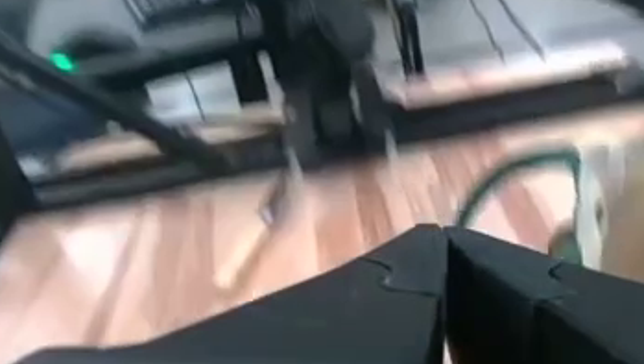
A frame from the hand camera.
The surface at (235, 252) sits 55.1 cm from the camera.
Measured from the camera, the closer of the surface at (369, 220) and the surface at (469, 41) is the surface at (369, 220).
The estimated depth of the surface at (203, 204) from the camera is 65.3 cm.
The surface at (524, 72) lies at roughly 76.0 cm from the camera.
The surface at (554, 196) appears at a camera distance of 54.8 cm.
